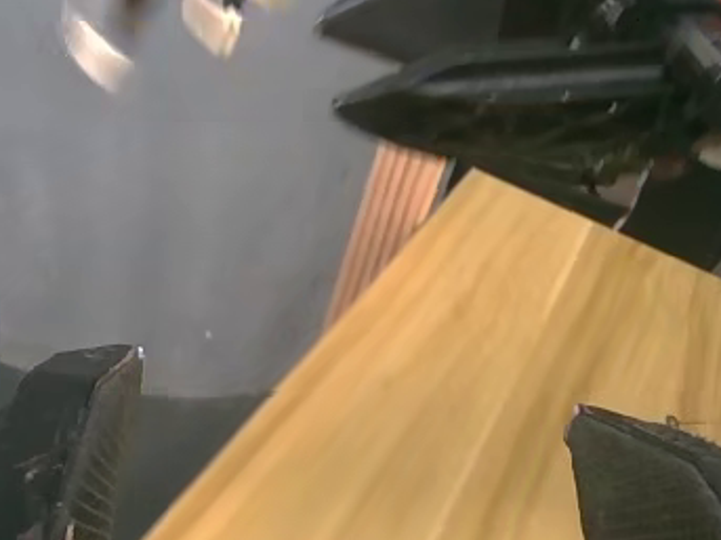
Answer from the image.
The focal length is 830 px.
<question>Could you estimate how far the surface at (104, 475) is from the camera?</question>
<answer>7.8 cm.</answer>
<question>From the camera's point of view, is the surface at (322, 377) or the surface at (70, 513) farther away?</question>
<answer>The surface at (322, 377).</answer>
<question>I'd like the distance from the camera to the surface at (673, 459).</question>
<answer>8.3 cm.</answer>
